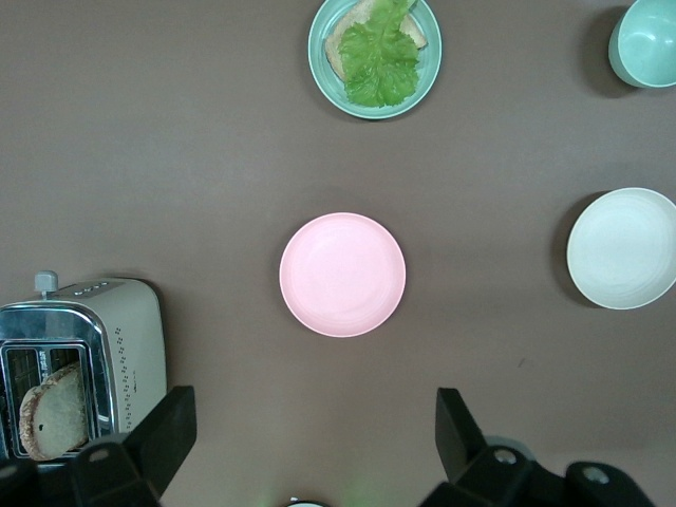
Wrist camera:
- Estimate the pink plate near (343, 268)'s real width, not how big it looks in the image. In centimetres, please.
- Around 19.6 centimetres across.
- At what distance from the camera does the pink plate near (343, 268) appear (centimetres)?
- It's 66.1 centimetres away.
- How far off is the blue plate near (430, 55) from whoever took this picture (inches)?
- Roughly 23.8 inches.
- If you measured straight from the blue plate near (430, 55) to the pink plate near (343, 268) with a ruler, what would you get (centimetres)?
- That's roughly 34.8 centimetres.
